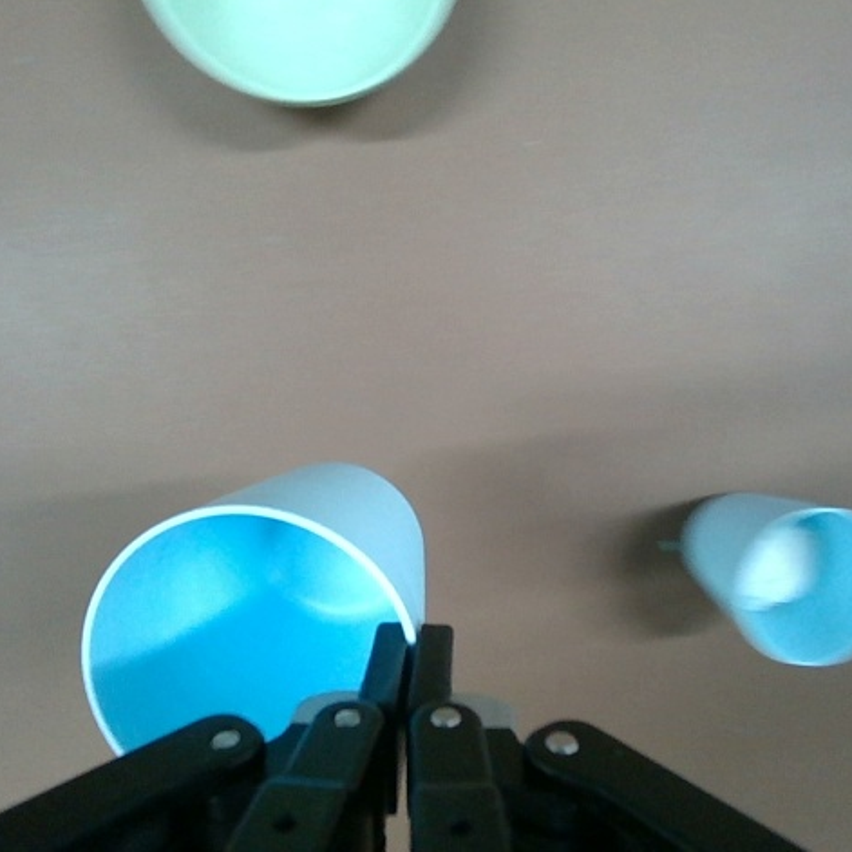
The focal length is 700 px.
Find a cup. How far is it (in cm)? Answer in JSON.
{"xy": [807, 576], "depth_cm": 37.7}
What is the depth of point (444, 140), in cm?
35.7
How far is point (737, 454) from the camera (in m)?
0.395
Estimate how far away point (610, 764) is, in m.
0.104
